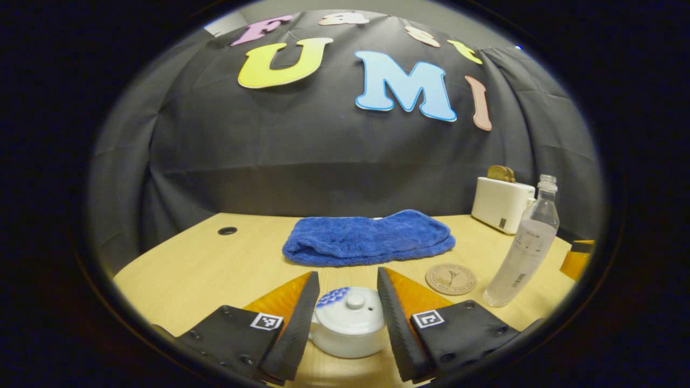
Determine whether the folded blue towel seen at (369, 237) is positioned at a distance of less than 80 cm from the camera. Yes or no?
Yes.
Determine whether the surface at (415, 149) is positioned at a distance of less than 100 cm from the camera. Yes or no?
Yes.
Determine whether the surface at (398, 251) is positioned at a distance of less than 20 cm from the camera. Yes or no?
No.
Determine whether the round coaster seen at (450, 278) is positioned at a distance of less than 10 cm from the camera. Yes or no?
No.
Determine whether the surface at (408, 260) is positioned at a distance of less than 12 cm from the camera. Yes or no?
No.
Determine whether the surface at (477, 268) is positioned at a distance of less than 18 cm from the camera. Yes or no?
No.
